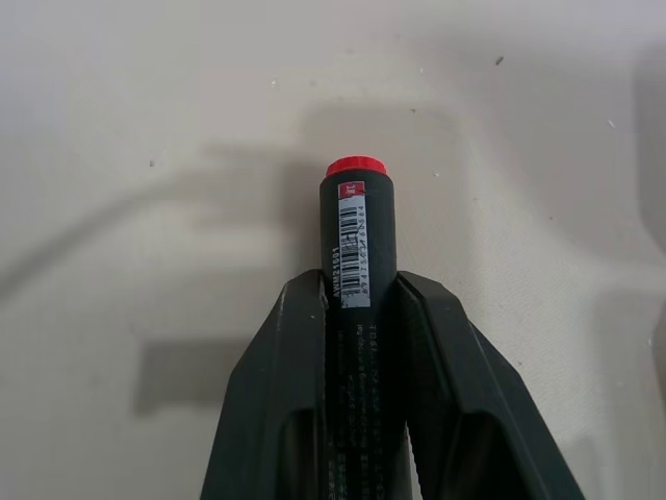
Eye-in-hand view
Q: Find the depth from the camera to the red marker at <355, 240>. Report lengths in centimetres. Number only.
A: 9.0
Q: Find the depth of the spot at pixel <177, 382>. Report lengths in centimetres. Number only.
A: 9.7
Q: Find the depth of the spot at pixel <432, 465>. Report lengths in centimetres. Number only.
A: 6.8
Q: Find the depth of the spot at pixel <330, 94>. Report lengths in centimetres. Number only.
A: 11.9
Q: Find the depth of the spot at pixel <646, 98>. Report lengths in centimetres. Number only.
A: 12.9
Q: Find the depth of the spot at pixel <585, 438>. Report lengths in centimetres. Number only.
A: 9.9
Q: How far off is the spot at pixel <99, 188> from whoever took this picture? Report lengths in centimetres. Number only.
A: 10.6
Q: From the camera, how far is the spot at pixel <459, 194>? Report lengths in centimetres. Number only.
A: 11.5
